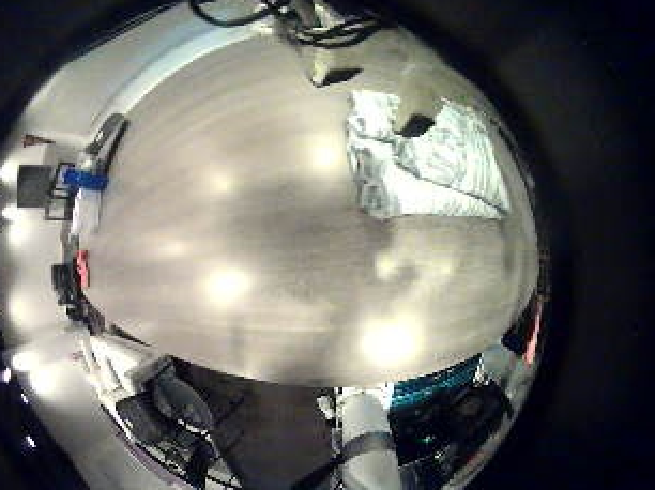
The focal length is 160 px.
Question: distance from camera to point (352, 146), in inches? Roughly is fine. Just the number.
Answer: 9

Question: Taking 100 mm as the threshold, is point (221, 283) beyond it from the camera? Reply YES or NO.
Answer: YES

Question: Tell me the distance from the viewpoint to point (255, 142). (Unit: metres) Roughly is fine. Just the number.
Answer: 0.24

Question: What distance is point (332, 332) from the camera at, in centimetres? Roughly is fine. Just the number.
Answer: 21

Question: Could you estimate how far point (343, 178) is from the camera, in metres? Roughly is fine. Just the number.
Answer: 0.24

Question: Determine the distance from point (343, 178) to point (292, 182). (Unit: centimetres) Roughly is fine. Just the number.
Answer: 7

